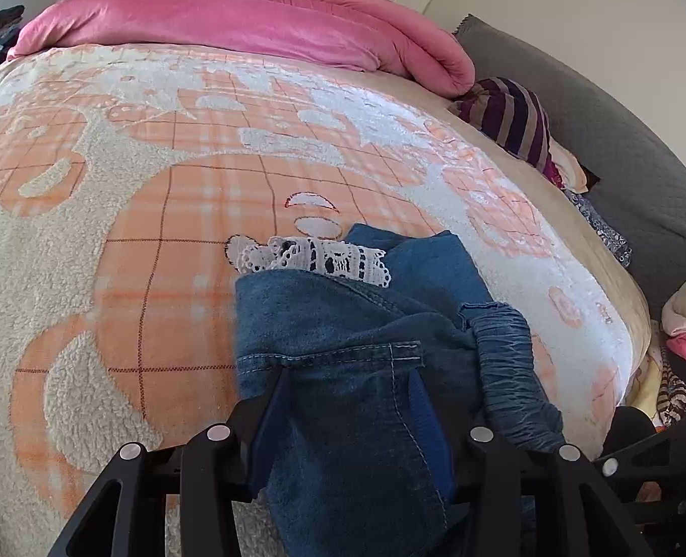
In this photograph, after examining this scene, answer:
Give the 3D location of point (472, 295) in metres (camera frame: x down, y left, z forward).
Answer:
(0.011, -0.094, 0.212)

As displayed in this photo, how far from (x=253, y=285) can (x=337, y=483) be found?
8.6 cm

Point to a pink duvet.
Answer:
[254, 20]

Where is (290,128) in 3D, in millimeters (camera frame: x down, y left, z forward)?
(-166, 58, 310)

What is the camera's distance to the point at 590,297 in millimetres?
385

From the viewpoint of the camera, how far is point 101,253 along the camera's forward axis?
0.135 metres

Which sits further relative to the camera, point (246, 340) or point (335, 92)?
point (335, 92)

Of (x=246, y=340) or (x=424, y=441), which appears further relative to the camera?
(x=246, y=340)

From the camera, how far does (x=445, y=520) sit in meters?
0.079

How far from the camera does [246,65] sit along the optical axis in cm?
43.7

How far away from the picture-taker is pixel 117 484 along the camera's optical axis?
0.046 m

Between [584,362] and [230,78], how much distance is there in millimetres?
588

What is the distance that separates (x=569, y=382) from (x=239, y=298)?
0.956ft

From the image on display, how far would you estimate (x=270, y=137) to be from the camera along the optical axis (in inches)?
11.08

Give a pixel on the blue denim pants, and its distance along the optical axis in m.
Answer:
[355, 358], 0.113 m

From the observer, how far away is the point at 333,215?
0.237 m

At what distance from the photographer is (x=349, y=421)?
10.0 cm

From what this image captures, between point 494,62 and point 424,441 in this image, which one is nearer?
point 424,441

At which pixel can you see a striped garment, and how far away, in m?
(510,113), 0.883 m

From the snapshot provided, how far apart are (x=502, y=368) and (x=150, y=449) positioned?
0.157 meters
